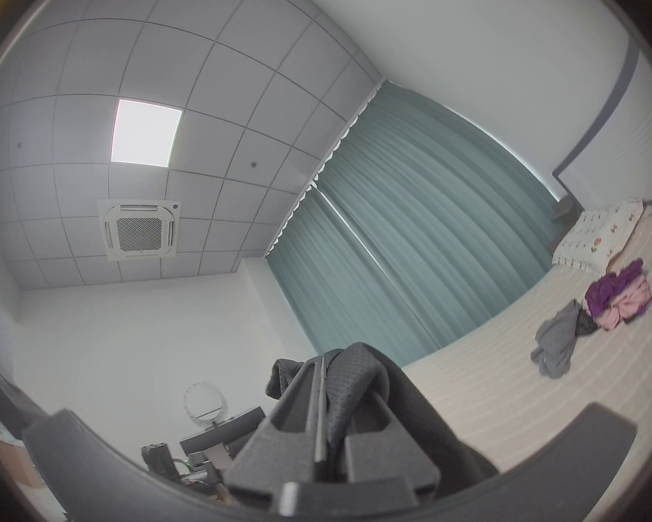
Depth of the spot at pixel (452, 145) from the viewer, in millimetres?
The camera is 1437 mm from the spot at pixel (452, 145).
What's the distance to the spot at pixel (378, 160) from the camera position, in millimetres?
Roughly 1945 mm.
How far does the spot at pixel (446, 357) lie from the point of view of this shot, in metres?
That's 1.128 m.
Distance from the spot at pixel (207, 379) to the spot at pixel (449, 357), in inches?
Close to 103.8 in.
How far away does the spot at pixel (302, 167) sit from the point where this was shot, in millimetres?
The spot at pixel (302, 167) sits about 2357 mm away.
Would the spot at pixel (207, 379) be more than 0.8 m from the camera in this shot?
Yep
